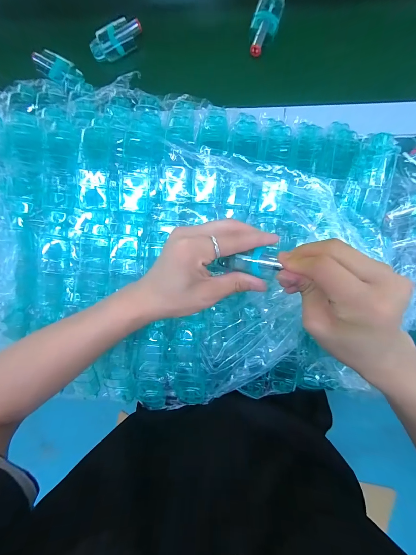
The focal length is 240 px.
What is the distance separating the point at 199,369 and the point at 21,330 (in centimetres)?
22.7

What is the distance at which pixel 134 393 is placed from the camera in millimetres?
325

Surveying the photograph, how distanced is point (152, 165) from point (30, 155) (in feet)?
0.51

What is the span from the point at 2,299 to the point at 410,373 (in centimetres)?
43.3

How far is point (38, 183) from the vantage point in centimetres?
30.1

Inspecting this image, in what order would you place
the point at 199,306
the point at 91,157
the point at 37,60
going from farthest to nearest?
1. the point at 37,60
2. the point at 91,157
3. the point at 199,306

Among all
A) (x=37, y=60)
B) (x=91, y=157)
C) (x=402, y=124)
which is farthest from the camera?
(x=402, y=124)

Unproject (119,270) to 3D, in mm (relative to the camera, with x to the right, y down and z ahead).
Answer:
(-113, -8, 306)

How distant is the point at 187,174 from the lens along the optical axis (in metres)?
0.29

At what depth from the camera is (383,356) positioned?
0.19 metres

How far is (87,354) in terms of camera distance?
262 mm

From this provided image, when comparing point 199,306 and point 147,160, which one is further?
point 147,160

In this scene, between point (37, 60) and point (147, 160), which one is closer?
point (147, 160)

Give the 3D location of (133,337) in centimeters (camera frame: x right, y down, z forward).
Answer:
(-9.4, 7.6, 30.2)

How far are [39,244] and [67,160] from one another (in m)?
0.11

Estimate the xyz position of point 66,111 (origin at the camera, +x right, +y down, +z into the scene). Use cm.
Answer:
(-18.4, -21.6, 31.1)

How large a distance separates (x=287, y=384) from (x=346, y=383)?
7.6cm

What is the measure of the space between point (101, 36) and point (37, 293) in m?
0.35

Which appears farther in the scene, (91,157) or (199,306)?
(91,157)

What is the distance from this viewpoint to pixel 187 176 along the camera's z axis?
0.958 ft

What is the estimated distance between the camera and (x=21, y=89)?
12.72 inches

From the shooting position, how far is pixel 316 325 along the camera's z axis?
0.20 meters

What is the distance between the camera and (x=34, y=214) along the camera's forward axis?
0.29m
